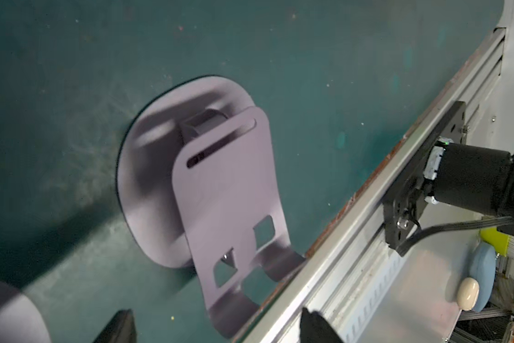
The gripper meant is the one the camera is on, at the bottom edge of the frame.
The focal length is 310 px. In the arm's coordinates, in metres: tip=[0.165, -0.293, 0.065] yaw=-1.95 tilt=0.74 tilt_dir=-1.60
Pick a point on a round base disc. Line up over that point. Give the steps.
Round base disc: at (153, 142)
Going straight down, the gripper lands at: (141, 256)
Offset right in the picture: about 0.008 m
Offset up in the picture: about 0.046 m
Picture right, in the arm's axes = (cos(yaw), sin(yaw)) = (cos(-1.95), sin(-1.95)) = (-0.370, -0.929)
Picture up, in the arm's axes = (-sin(yaw), cos(yaw)) = (0.929, -0.370)
Move = offset right * picture right + offset up * picture up = 0.008 * (-0.370, -0.929) + 0.046 * (0.929, -0.370) = (0.040, -0.024) m
Target = tip + move = (0.165, -0.293) + (0.040, -0.024) = (0.205, -0.317) m
Distance to move = sqrt(0.040^2 + (-0.024)^2) = 0.047 m
Lined up before the move (within 0.02 m)? 0.047 >= 0.02, so no
